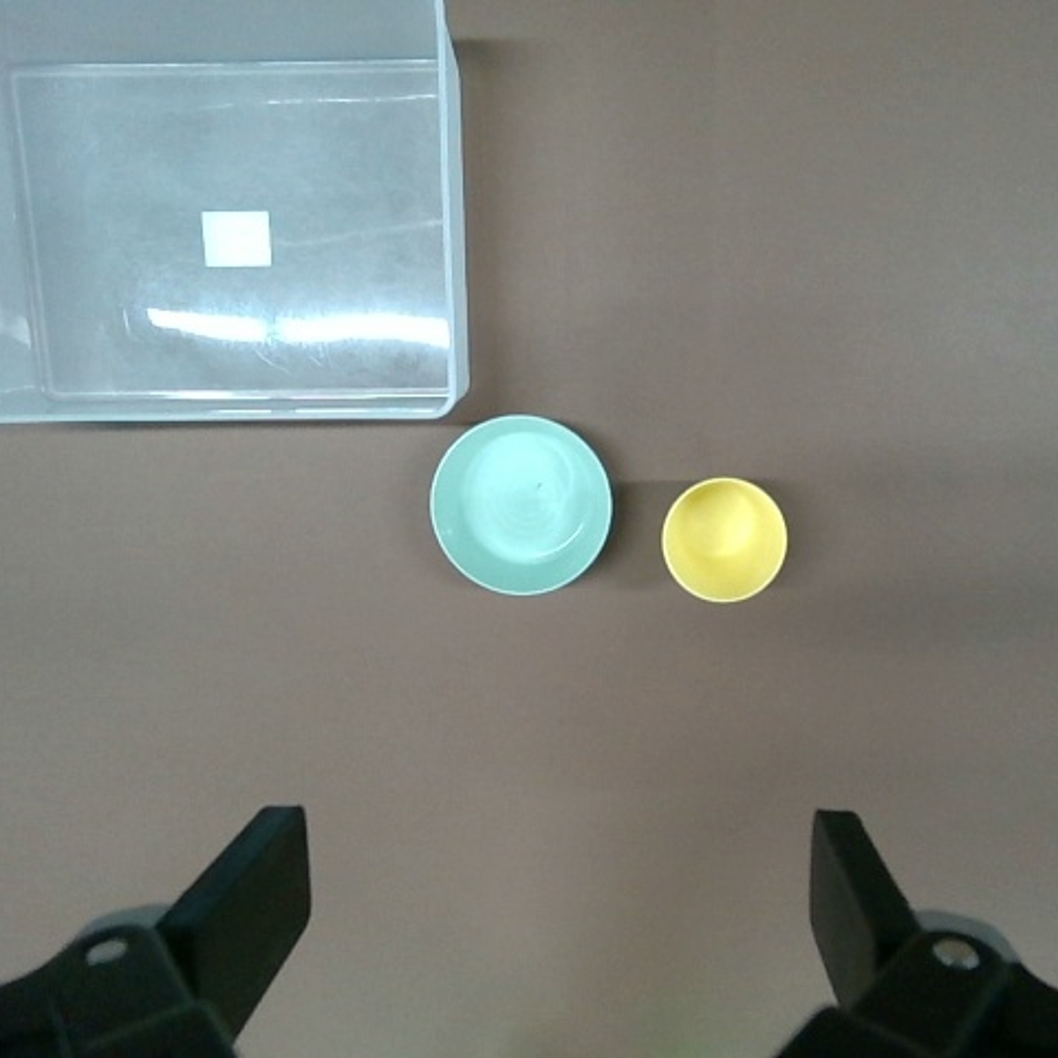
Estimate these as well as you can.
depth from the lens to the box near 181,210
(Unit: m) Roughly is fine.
Around 0.57 m.
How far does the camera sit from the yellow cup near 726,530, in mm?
Estimated at 564 mm.
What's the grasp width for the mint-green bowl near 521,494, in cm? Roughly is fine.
That'd be about 12 cm.
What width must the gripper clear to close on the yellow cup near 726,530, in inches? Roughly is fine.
Close to 3 in.
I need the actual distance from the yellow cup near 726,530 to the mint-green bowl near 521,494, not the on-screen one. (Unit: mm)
Estimated: 148 mm.
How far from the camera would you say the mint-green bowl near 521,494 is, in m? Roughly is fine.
Around 0.61 m.
